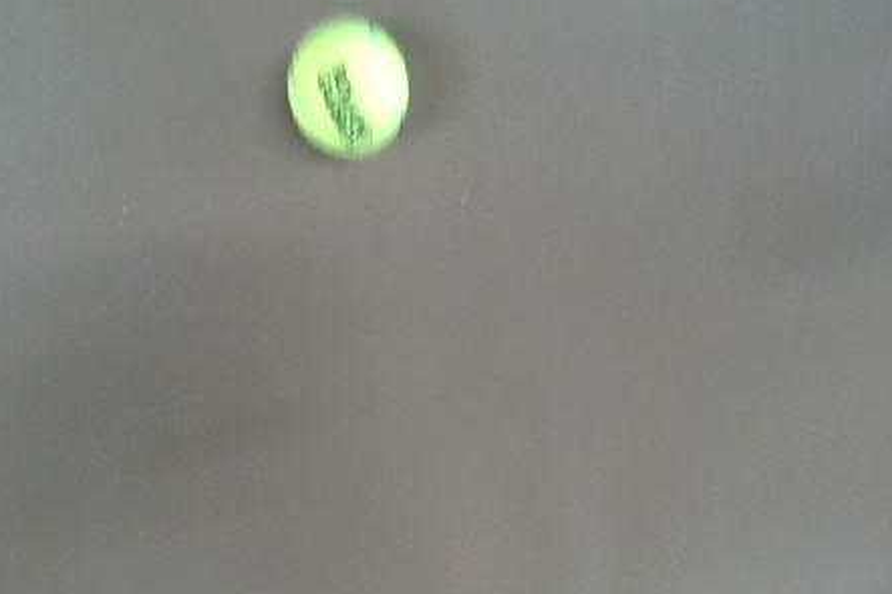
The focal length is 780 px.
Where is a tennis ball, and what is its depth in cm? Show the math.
Pixel: (347, 75)
Opposite edges: (348, 17), (348, 158)
Span in the image = 158 - 17 = 141 px
Real span ≈ 7.6 cm
Depth = focal length × real span / span in the image = 780 × 7.6 / 141 = 42.0 cm
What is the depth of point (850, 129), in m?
0.486
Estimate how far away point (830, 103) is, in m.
0.479
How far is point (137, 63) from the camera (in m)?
0.459
